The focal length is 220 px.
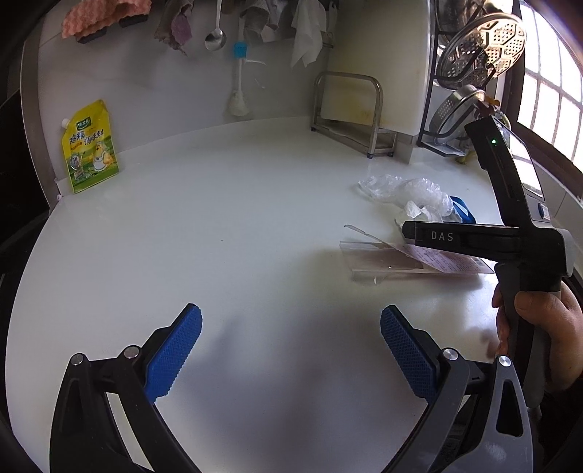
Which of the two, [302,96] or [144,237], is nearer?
[144,237]

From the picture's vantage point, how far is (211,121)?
41.7cm

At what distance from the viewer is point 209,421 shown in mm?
95

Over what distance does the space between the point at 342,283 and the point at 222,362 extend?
11.1cm

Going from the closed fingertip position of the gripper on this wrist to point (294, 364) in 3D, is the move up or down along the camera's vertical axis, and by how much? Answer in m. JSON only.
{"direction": "down", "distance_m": 0.043}

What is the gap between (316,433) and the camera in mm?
94

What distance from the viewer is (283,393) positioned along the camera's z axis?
11.4 centimetres

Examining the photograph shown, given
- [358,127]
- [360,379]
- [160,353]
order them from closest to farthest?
[160,353] → [360,379] → [358,127]

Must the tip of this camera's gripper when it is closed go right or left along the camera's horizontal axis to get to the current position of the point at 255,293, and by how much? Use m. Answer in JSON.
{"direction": "left", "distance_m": 0.028}

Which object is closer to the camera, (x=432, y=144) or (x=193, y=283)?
(x=193, y=283)

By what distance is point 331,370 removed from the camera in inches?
4.94

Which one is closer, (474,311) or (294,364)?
(294,364)

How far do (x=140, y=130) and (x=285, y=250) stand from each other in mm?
420

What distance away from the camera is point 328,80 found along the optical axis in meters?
0.424

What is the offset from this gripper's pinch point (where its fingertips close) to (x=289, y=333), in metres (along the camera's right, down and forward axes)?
(-0.002, 0.027, 0.015)

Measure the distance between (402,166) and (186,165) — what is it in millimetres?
418

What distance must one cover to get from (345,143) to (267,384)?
1.583 ft

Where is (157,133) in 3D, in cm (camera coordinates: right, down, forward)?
(-28.6, -23.4, 36.9)

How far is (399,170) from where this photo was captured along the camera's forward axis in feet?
1.251

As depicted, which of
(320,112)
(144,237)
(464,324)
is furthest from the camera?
(320,112)

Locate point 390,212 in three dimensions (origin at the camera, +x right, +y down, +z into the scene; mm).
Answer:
(126, -40, 265)

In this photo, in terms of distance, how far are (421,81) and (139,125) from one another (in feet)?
1.784

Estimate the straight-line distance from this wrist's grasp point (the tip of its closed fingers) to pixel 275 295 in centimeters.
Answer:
4.0

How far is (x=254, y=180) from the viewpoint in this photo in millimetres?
307

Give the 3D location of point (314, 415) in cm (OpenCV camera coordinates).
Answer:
(1.3, 10.2, 10.3)

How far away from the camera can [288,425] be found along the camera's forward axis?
3.87 inches

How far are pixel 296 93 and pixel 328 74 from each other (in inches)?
3.76
